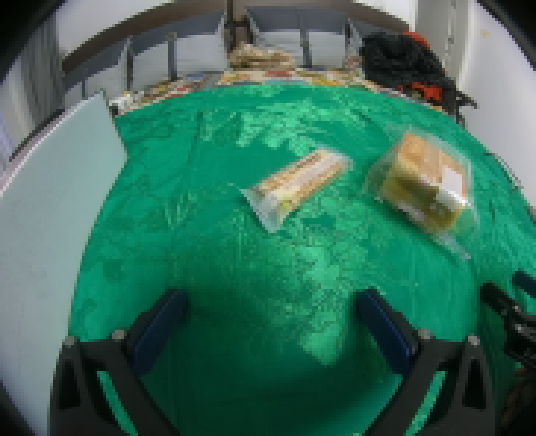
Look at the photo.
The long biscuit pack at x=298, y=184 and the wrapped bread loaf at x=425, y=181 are 93 millimetres apart.
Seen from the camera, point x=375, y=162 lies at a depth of 192 millimetres.
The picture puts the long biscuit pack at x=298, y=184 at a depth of 141 millimetres.
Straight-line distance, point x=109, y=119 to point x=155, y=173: 94 millimetres.
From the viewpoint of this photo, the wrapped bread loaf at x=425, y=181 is 110 millimetres away.
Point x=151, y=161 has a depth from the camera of 196 millimetres.
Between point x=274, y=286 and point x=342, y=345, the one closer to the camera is point x=342, y=345.
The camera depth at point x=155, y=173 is 182 millimetres.
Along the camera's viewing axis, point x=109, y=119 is 152 millimetres out.
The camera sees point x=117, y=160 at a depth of 178 millimetres.
